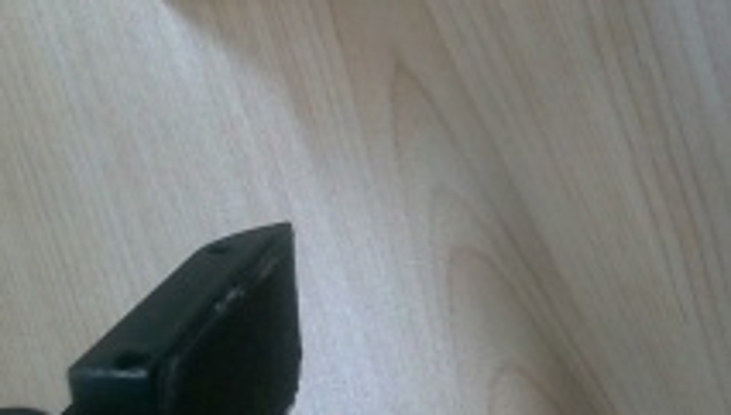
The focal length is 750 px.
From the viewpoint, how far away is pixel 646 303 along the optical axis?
0.168 meters

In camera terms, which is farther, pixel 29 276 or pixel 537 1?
pixel 29 276

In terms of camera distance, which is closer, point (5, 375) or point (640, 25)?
point (640, 25)

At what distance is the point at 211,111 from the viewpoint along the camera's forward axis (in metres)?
0.191

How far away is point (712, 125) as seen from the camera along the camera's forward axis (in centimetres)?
16.7

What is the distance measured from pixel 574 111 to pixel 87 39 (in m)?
0.121

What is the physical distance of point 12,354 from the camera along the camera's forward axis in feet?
0.653

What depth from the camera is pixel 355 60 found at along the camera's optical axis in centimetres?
18.5

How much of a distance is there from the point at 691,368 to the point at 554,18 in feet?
0.294

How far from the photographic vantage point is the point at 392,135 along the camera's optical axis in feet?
0.597

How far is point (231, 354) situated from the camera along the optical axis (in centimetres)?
8.2

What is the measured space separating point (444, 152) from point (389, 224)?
0.071 feet

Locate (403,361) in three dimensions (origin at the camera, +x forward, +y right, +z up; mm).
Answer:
(179, 9, -37)

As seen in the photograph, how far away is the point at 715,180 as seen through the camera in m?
0.166

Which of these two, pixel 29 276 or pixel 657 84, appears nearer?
pixel 657 84

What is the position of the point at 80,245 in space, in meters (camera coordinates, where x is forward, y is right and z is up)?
(0.197, -0.069, -0.010)

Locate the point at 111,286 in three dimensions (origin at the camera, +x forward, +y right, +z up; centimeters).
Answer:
(19.5, -6.1, -2.0)

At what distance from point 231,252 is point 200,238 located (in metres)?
0.098

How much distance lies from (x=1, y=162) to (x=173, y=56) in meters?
0.051

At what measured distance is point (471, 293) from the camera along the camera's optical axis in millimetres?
176

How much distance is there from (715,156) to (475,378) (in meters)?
0.078
